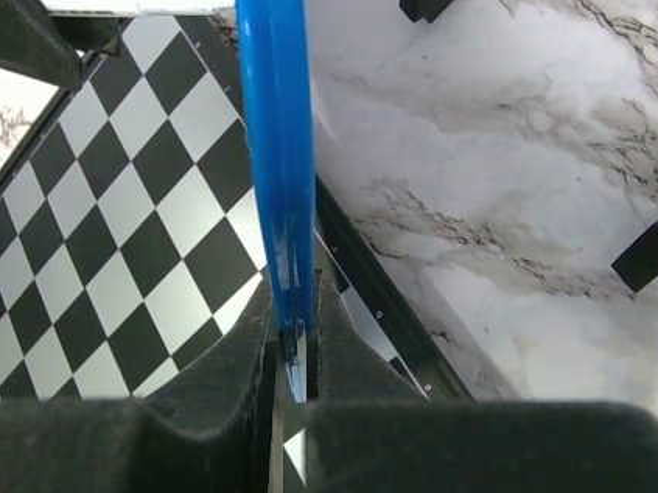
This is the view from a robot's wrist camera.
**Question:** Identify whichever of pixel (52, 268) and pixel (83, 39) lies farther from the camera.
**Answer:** pixel (52, 268)

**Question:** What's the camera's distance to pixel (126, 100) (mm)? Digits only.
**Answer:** 351

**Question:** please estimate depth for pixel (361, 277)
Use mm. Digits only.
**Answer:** 265

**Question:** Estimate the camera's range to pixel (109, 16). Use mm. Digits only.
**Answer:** 160

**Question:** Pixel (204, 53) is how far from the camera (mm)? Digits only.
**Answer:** 322

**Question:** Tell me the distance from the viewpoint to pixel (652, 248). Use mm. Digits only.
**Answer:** 204

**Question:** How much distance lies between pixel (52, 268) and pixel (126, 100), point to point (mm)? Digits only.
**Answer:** 115

